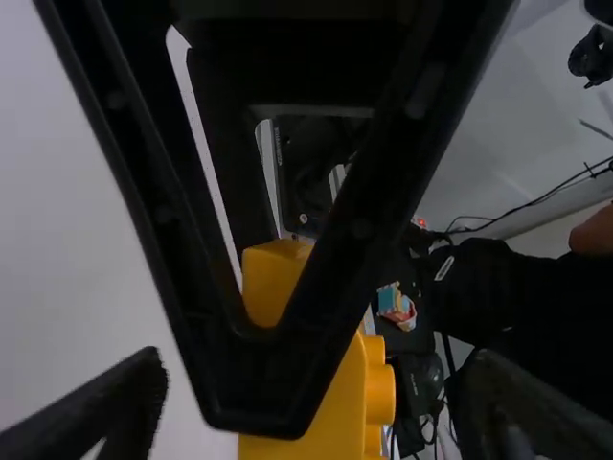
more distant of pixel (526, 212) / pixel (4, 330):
pixel (526, 212)
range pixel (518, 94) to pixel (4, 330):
1240 mm
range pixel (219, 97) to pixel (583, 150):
1402 mm
